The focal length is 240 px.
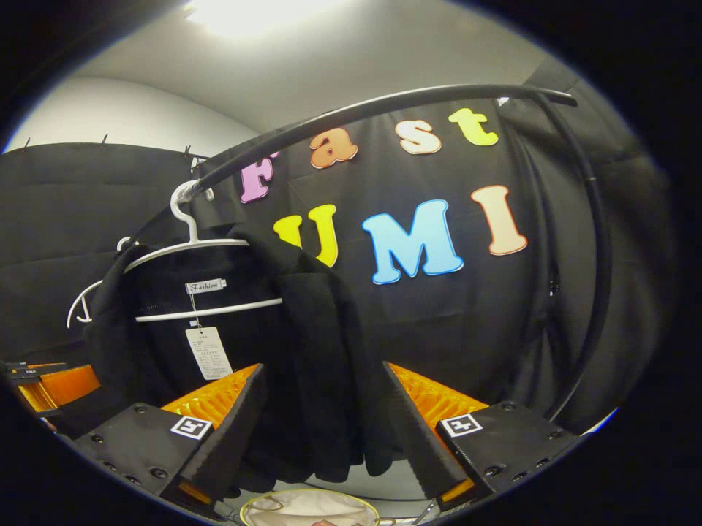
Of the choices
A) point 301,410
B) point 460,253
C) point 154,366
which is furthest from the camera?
point 460,253

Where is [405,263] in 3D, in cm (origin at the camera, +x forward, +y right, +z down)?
(85.3, 20.3, 0.1)

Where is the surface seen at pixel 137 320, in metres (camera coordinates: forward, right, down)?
(0.211, -0.292, 0.090)

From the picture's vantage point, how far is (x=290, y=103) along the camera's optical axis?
2119 millimetres

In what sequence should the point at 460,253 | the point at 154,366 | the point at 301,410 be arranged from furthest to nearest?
the point at 460,253 → the point at 301,410 → the point at 154,366

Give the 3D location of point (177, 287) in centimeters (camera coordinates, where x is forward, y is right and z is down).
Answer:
(24.8, -23.0, 3.7)

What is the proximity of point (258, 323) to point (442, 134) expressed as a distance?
1.064 meters

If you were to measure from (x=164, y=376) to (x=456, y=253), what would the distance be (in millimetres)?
901

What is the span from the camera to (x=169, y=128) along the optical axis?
1482 mm

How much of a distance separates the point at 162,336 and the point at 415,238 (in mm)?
825

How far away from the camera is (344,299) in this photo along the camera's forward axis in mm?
323

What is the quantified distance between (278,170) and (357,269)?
0.675m

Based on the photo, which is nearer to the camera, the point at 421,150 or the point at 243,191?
the point at 421,150

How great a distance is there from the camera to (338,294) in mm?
306

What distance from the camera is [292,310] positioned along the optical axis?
273mm

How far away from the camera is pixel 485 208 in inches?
29.89

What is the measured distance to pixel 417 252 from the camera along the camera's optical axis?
843mm

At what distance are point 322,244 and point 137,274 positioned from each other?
75.7 centimetres

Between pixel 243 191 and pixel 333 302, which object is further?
pixel 243 191

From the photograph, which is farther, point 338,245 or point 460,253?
point 338,245

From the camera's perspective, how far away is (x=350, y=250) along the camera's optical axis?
3.010 feet

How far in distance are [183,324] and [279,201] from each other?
0.880 meters

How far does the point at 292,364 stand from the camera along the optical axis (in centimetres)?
28.9
